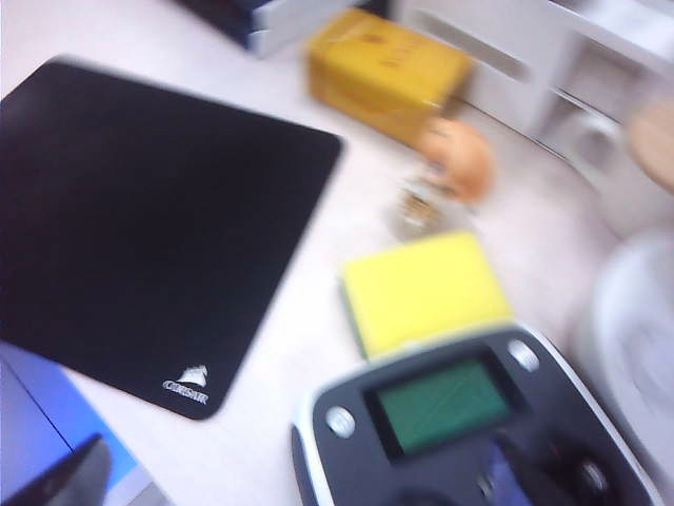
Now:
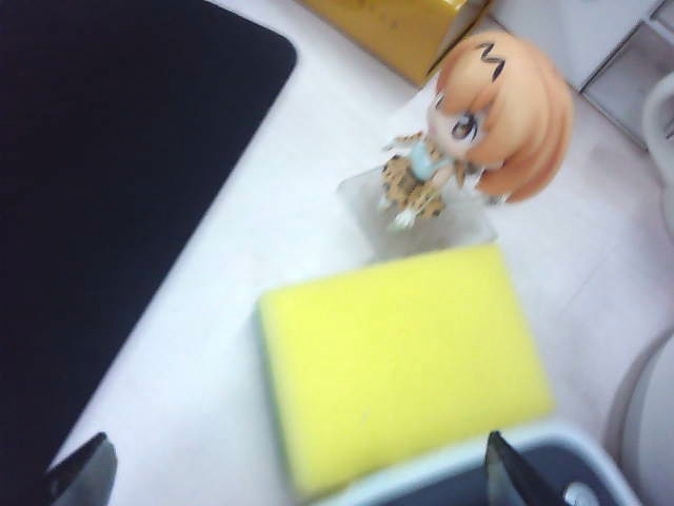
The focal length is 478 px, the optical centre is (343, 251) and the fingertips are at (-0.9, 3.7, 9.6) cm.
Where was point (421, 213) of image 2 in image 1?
[425, 218]
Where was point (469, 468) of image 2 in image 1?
[460, 336]
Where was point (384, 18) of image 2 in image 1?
[391, 115]
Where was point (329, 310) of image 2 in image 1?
[376, 268]
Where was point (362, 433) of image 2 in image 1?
[402, 326]
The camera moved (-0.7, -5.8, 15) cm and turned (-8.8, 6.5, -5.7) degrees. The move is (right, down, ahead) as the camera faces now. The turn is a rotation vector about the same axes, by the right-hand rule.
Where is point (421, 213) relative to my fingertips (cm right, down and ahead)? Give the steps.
In image 1: (425, 218)
Lens distortion: small
Without the rotation = (425, 218) rotated by (8.8, -6.5, 5.7) degrees = (378, 150)
Parallax in y = 150 - 213 = -63 px
Pixels from centre = 150 - 251 = -101 px
Depth = (focal length · move down - pixels from centre · move ahead) / parallax = (478 · (-5.8) - (-101) · 15) / (-63) = (-2772.4 - (-1515)) / (-63) = -1257.4 / (-63) = 20.0 cm
Right of the camera = (x - centre x) · depth / focal length = (421 - 343) · 20.0 / 478 = 3.3 cm
Down from the camera = (y - centre y) · depth / focal length = (213 - 251) · 20.0 / 478 = -1.6 cm
Offset = (right, down, depth) - fingertips = (3.3, -1.6, 20.0) - (-0.9, 3.7, 9.6) = (4.2, -5.3, 10.4) cm
Would the fingertips close on that exact spot? no
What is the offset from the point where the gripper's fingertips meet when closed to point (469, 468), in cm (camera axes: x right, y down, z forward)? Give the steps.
In image 1: (460, 336)
Lens distortion: small
Without the rotation = (460, 336) rotated by (8.8, -6.5, 5.7) degrees = (397, 269)
Parallax in y = 269 - 468 = -199 px
Pixels from centre = 269 - 251 = 18 px
Depth = (focal length · move down - pixels from centre · move ahead) / parallax = (478 · (-5.8) - 18 · 15) / (-199) = (-2772.4 - 270) / (-199) = -3042.4 / (-199) = 15.3 cm
Right of the camera = (x - centre x) · depth / focal length = (469 - 343) · 15.3 / 478 = 4.0 cm
Down from the camera = (y - centre y) · depth / focal length = (468 - 251) · 15.3 / 478 = 6.9 cm
Offset = (right, down, depth) - fingertips = (4.0, 6.9, 15.3) - (-0.9, 3.7, 9.6) = (4.9, 3.2, 5.7) cm
Would the fingertips close on that exact spot? no
